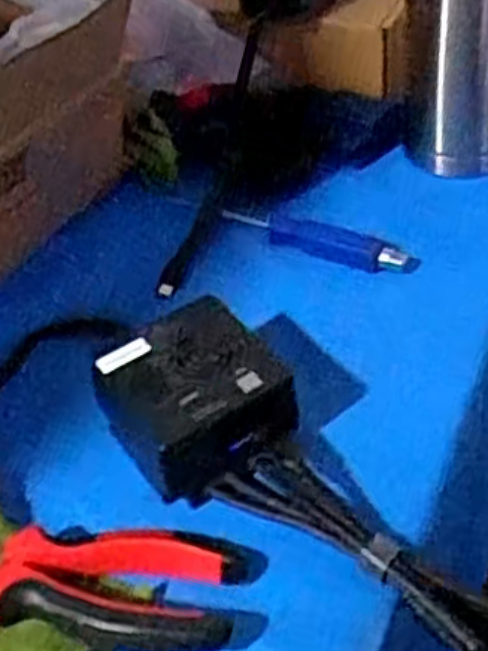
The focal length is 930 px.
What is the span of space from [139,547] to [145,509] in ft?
0.108

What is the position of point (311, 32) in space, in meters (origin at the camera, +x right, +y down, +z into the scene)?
(0.047, -0.205, 0.633)

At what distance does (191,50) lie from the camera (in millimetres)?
640

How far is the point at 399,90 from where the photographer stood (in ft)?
2.186

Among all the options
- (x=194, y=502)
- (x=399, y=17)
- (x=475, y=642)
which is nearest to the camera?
(x=475, y=642)

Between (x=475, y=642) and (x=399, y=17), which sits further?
(x=399, y=17)

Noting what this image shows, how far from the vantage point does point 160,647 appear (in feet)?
1.248

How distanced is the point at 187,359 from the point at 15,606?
0.131m

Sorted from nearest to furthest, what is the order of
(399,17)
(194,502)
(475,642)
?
(475,642), (194,502), (399,17)

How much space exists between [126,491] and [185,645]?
0.322 feet

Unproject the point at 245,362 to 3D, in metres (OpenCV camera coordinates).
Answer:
(0.001, 0.017, 0.445)

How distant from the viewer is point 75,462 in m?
0.474

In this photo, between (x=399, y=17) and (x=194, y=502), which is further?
(x=399, y=17)

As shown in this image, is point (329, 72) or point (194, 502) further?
point (329, 72)

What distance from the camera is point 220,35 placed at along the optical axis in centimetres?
64.1

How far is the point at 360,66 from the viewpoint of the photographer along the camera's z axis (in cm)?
65.4

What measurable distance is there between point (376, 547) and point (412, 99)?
14.73 inches

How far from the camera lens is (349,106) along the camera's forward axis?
648 millimetres

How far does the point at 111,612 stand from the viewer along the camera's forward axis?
0.385 metres

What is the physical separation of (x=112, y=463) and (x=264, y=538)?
9.3 cm

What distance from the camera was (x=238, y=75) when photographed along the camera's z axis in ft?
2.134

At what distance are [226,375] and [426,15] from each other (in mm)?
317

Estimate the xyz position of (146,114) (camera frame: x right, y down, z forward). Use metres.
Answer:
(-0.065, -0.142, 0.618)
